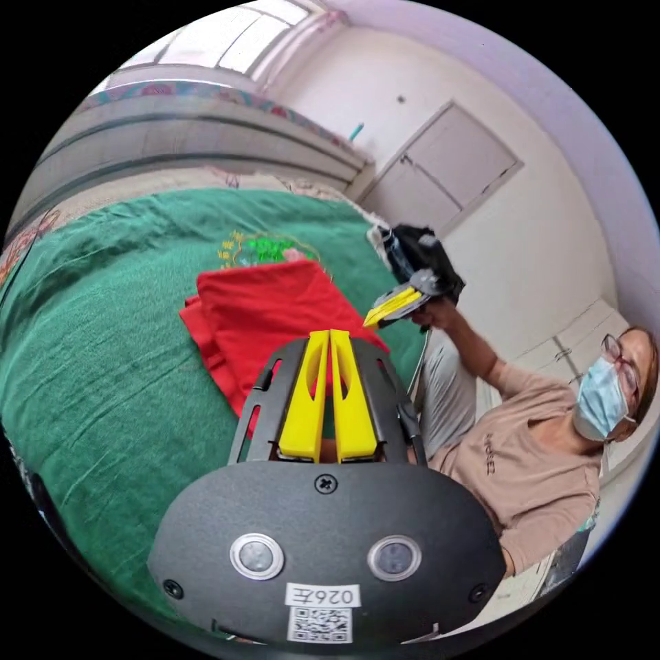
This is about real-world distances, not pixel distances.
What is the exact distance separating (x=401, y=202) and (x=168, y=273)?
3.157 m

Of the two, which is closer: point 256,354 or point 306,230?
point 256,354

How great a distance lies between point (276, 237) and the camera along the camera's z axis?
23.34 inches

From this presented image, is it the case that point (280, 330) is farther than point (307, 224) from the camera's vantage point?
No

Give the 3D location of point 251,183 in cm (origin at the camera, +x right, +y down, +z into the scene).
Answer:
(-38.3, -73.6, 70.4)

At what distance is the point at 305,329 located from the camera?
444mm

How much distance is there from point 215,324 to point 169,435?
0.671ft

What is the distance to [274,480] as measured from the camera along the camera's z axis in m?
0.046

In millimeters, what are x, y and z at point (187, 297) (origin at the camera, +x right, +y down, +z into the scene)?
(-301, -85, 332)

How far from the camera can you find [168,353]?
27.0 centimetres

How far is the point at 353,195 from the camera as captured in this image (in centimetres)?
266.0

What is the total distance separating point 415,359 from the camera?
2.281ft

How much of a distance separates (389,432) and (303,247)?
2.285 ft

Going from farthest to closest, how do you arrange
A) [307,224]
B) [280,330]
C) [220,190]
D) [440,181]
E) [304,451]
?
[440,181] > [307,224] > [220,190] > [280,330] > [304,451]

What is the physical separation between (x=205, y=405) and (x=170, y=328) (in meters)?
0.158

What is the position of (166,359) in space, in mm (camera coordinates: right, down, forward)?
(-290, 38, 263)

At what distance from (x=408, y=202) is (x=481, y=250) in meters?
1.341

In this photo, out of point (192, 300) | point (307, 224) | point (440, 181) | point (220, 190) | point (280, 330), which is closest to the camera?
point (192, 300)

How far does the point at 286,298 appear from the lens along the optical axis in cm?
44.0

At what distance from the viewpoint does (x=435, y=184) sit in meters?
2.013

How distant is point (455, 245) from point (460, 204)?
0.643 metres

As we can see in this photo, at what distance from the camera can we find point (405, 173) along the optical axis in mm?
2103

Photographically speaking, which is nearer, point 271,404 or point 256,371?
point 271,404
